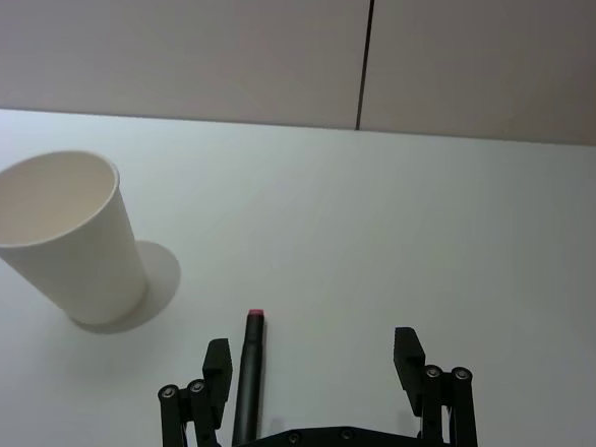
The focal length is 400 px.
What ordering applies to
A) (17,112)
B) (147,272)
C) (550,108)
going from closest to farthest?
(147,272) < (550,108) < (17,112)

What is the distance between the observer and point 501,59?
1.339ft

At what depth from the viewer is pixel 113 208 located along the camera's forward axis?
247 mm

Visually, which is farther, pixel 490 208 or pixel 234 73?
pixel 234 73

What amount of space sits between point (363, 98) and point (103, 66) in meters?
0.306

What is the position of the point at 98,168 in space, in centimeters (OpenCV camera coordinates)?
(-13.8, -3.8, 27.7)

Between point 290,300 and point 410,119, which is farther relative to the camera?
point 410,119

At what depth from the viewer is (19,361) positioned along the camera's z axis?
0.303 m

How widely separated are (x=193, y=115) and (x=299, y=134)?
0.464ft

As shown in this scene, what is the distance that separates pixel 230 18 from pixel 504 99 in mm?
310

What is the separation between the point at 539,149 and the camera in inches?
17.04

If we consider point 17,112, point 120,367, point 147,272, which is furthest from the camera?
point 17,112

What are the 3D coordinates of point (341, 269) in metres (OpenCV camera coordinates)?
(0.038, 0.040, 0.349)

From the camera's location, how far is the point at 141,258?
0.356 metres

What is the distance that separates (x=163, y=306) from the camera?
1.074ft

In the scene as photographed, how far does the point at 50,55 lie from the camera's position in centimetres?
46.5

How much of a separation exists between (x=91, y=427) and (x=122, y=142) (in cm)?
30.6

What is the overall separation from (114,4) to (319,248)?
33.1cm

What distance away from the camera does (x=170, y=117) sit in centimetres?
51.1

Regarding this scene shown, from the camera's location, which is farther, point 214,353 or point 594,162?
point 594,162

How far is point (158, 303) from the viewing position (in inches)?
12.94

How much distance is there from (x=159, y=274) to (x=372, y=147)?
0.261m

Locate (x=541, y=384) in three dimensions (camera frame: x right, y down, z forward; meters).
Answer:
(0.172, 0.114, 0.277)
